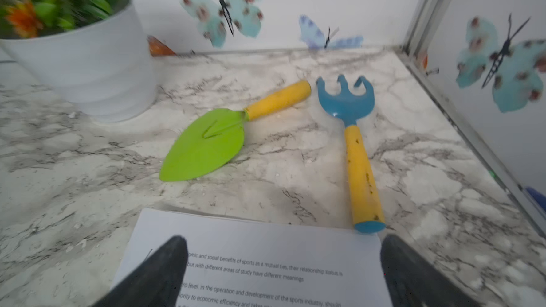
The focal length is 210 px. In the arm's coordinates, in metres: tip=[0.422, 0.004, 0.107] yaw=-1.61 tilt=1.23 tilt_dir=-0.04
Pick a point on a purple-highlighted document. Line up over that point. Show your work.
Purple-highlighted document: pixel (253, 265)
Where the gripper would land: (280, 285)
Error right in the image ~ -0.022 m
Error up in the image ~ 0.012 m
Image right, in the arm's axes = (cos(yaw), sin(yaw)) = (cos(-1.61), sin(-1.61)) = (-0.039, -0.999)
Image up, in the arm's axes = (-sin(yaw), cos(yaw)) = (0.999, -0.039)
Move = error right * image right + error up * image up = -0.022 * (-0.039, -0.999) + 0.012 * (0.999, -0.039) = (0.013, 0.022) m
Target = tip + move = (0.422, 0.004) + (0.013, 0.022) = (0.435, 0.026) m
Distance to move = sqrt(0.013**2 + 0.022**2) = 0.026 m
Already lined up (within 0.02 m)? 0.026 >= 0.02, so no
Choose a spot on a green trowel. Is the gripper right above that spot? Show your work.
Green trowel: pixel (205, 143)
Where the gripper would land: (280, 285)
Error right in the image ~ -0.079 m
Error up in the image ~ 0.111 m
Image right, in the arm's axes = (cos(yaw), sin(yaw)) = (cos(-1.61), sin(-1.61)) = (-0.039, -0.999)
Image up, in the arm's axes = (-sin(yaw), cos(yaw)) = (0.999, -0.039)
Move = error right * image right + error up * image up = -0.079 * (-0.039, -0.999) + 0.111 * (0.999, -0.039) = (0.114, 0.075) m
Target = tip + move = (0.422, 0.004) + (0.114, 0.075) = (0.536, 0.079) m
Distance to move = sqrt(0.114**2 + 0.075**2) = 0.136 m
Lined up (within 0.02 m)? 0.136 >= 0.02, so no
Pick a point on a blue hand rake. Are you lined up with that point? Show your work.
Blue hand rake: pixel (355, 143)
Where the gripper would land: (280, 285)
Error right in the image ~ 0.076 m
Error up in the image ~ 0.107 m
Image right, in the arm's axes = (cos(yaw), sin(yaw)) = (cos(-1.61), sin(-1.61)) = (-0.039, -0.999)
Image up, in the arm's axes = (-sin(yaw), cos(yaw)) = (0.999, -0.039)
Move = error right * image right + error up * image up = 0.076 * (-0.039, -0.999) + 0.107 * (0.999, -0.039) = (0.104, -0.080) m
Target = tip + move = (0.422, 0.004) + (0.104, -0.080) = (0.526, -0.076) m
Distance to move = sqrt(0.104**2 + (-0.080)**2) = 0.131 m
Lined up (within 0.02 m)? 0.131 >= 0.02, so no
